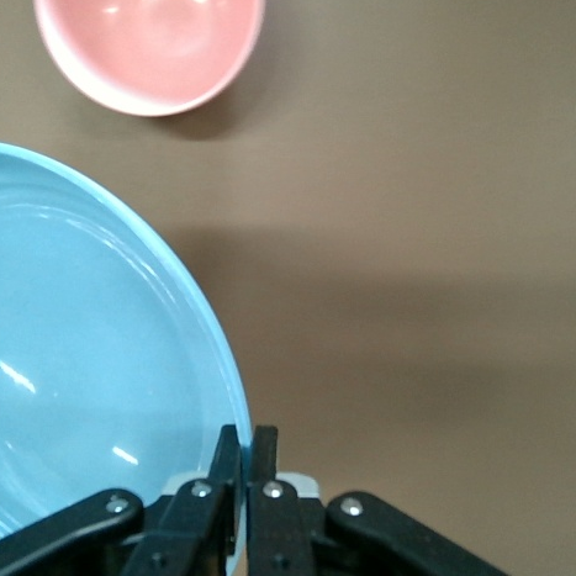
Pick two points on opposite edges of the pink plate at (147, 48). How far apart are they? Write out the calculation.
True size ≈ 12.6 cm
Edges: (48, 49), (252, 49)
Size in the image = 252 − 48 = 204 px
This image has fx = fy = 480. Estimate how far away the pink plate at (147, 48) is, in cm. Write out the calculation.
Distance from the camera = focal length × true size / size in the image = 480 × 12.6 / 204 = 29.6 cm
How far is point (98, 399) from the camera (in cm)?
18.9
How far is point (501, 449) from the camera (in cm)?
37.5
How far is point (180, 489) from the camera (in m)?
0.12
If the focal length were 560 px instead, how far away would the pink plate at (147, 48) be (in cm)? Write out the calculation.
Distance from the camera = focal length × true size / size in the image = 560 × 12.6 / 204 = 34.6 cm
